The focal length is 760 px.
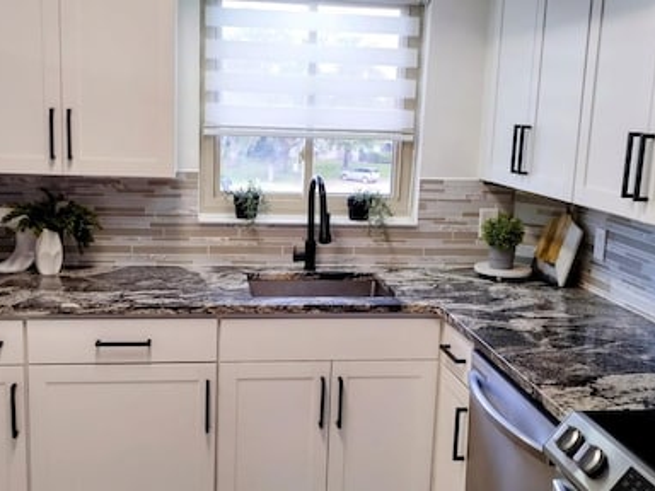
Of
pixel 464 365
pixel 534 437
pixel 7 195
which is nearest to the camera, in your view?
pixel 534 437

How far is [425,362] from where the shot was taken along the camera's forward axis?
8.11 ft

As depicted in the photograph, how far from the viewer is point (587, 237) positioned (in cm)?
271

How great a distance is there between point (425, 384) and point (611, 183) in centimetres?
88

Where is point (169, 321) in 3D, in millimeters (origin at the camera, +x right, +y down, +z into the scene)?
(-481, 231, 2315)

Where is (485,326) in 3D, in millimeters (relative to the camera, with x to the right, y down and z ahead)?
(457, 235, 2220)

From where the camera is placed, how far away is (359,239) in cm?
302

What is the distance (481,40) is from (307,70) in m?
0.68

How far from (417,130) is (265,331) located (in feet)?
3.68

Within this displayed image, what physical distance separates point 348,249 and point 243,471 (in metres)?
0.98

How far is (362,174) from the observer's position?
309 cm

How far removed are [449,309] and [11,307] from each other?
1.33 metres

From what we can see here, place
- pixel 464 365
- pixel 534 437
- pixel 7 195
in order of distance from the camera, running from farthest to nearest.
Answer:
1. pixel 7 195
2. pixel 464 365
3. pixel 534 437

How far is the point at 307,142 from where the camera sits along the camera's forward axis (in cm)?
301

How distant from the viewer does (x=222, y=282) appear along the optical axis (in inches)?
105

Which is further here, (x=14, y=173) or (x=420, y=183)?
(x=420, y=183)

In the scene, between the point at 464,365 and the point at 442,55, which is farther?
the point at 442,55

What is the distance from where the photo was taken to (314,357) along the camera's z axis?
2418 millimetres

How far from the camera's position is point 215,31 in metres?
2.86

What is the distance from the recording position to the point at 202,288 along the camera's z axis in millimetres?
2533

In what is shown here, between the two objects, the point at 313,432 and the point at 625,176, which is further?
the point at 313,432

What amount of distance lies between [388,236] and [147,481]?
1.30m

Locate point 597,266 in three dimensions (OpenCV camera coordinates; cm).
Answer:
(93, 7, 265)
